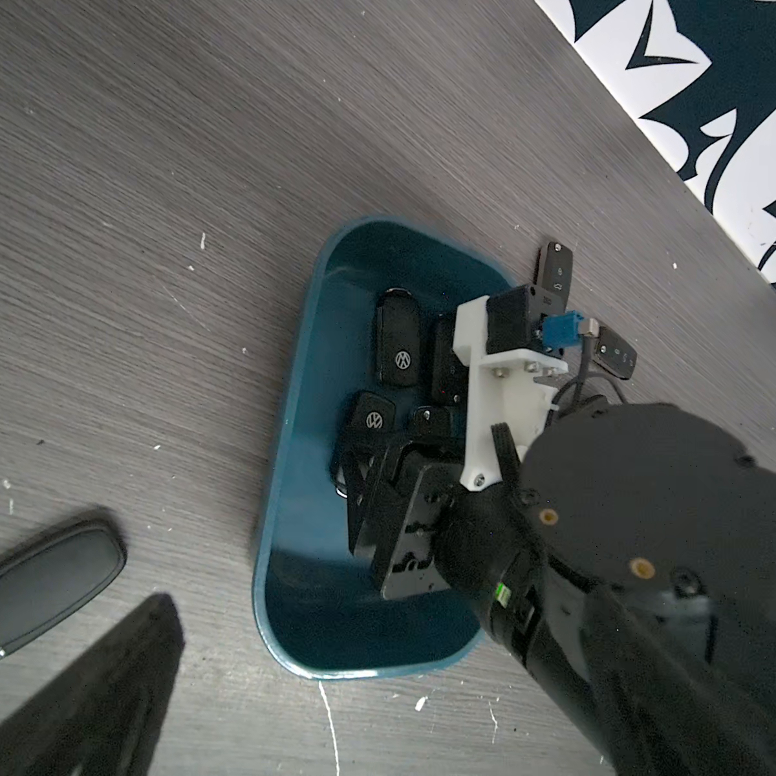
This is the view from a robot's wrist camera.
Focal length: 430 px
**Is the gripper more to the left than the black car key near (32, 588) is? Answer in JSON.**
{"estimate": false}

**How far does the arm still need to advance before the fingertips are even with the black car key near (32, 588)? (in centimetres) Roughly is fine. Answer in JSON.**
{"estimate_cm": 8}

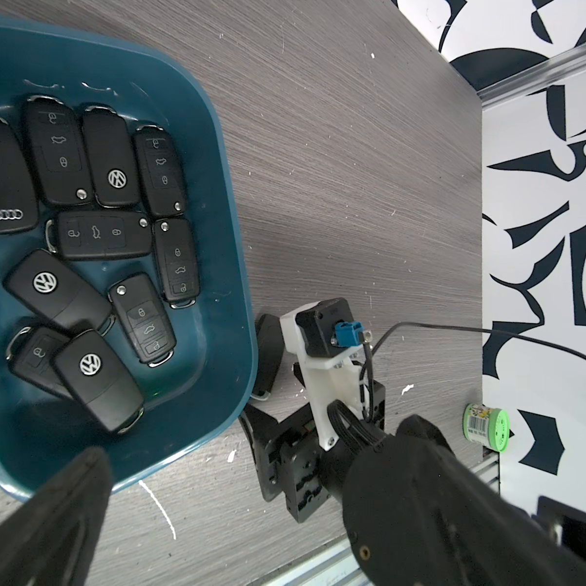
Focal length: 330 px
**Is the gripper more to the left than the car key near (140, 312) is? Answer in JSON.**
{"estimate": false}

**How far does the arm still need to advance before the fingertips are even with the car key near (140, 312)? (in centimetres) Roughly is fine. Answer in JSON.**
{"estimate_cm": 14}

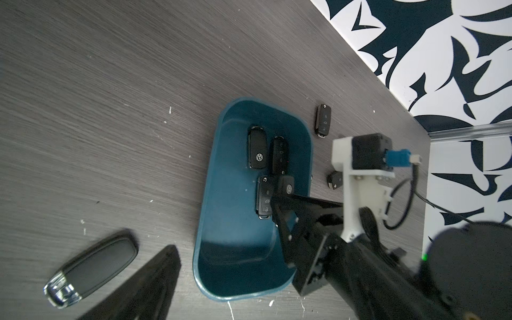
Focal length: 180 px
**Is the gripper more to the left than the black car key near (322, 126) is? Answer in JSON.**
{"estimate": true}

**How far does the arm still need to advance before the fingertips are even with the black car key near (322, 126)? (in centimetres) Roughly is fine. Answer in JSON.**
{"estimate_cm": 31}

